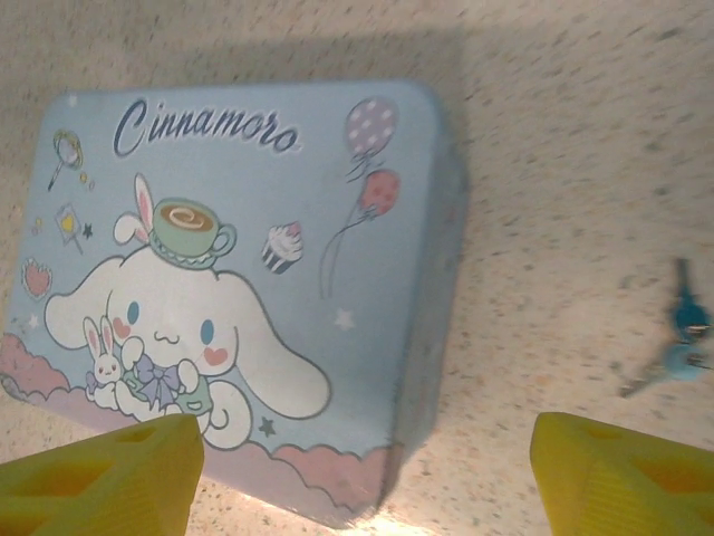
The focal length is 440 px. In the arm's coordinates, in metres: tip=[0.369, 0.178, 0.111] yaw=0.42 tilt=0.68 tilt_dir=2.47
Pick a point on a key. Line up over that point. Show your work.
Key: at (678, 360)
Where the gripper would land: (398, 413)
Error right in the picture ≈ 0.085 m
Error up in the picture ≈ 0.010 m
Picture right, in the arm's axes = (cos(yaw), sin(yaw)) = (cos(0.42), sin(0.42)) = (0.913, 0.408)
Picture up, in the arm's axes = (-sin(yaw), cos(yaw)) = (-0.408, 0.913)
Move = error right × picture right + error up × picture up = 0.085 × (0.913, 0.408) + 0.010 × (-0.408, 0.913) = (0.074, 0.044) m
New position = tip + move = (0.369, 0.178) + (0.074, 0.044) = (0.443, 0.222) m
Distance to move = √(0.074² + 0.044²) = 0.086 m
Lined up before the move (within 0.02 m)? 0.086 ≥ 0.02, so no
